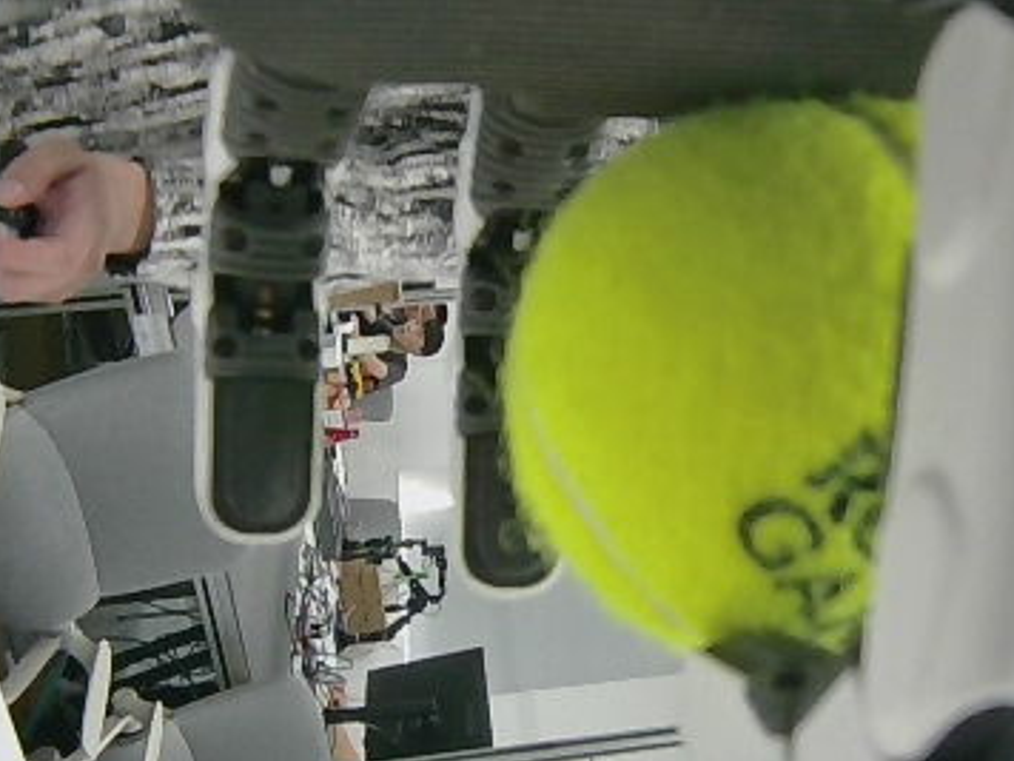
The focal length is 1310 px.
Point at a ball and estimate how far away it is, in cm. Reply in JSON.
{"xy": [702, 366], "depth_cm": 9.7}
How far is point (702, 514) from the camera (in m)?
0.098
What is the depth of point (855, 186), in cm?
9.7
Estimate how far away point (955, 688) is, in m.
0.069
